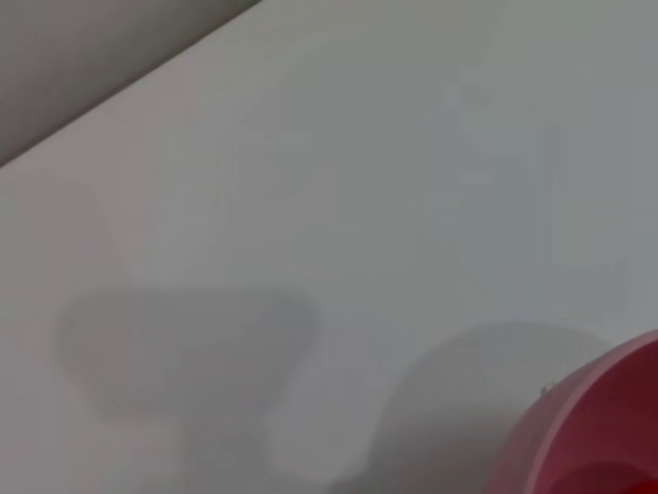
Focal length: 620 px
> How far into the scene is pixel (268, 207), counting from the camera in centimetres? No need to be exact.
Around 29 cm.
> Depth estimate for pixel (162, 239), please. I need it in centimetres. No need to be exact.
Around 28 cm.
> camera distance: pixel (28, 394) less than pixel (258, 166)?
Yes.
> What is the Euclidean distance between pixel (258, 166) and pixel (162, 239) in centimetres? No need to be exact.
Around 6 cm.
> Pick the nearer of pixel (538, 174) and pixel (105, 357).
Pixel (105, 357).
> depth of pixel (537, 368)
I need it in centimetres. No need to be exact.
Around 26 cm.
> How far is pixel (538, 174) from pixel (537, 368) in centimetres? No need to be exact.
Around 10 cm.
